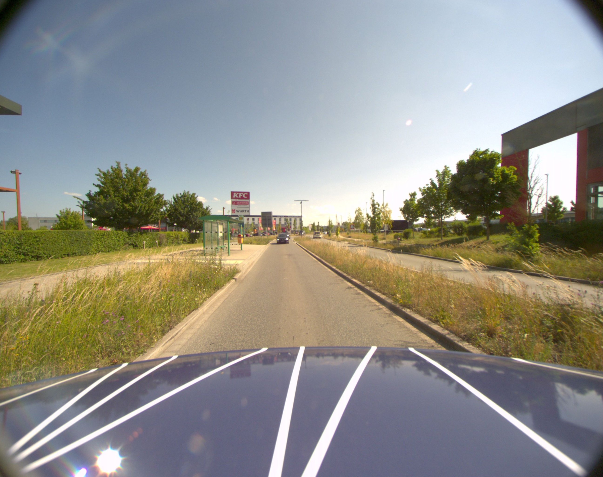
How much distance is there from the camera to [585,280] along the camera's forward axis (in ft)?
21.9

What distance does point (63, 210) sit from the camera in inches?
1178

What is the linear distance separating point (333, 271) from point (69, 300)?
744 centimetres

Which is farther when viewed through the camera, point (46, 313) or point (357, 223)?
point (357, 223)

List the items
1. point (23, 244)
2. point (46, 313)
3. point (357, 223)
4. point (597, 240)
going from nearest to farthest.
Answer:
point (46, 313)
point (23, 244)
point (597, 240)
point (357, 223)

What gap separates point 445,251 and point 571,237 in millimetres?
6670

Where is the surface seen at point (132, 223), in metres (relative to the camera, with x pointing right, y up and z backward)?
(-12.68, 1.29, -15.75)

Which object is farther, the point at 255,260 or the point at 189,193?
the point at 189,193

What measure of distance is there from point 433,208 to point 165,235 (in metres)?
28.6

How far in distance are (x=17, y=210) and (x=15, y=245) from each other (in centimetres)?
990

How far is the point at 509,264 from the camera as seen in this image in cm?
924

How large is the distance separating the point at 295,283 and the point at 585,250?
1683 cm

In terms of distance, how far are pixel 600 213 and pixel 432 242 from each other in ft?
41.0

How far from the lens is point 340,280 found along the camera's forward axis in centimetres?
763

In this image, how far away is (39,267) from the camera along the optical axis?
8.89 meters

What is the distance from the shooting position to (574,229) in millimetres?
12153

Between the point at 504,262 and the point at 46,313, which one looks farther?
the point at 504,262

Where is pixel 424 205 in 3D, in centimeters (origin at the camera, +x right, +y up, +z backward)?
(1352, 392, -2343)

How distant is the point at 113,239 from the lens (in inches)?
553

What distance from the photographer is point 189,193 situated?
2706cm

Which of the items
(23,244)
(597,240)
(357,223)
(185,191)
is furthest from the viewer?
(357,223)

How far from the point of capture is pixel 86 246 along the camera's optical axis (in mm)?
12160

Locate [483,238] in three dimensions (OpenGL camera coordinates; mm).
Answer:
(17386, 241, -20381)
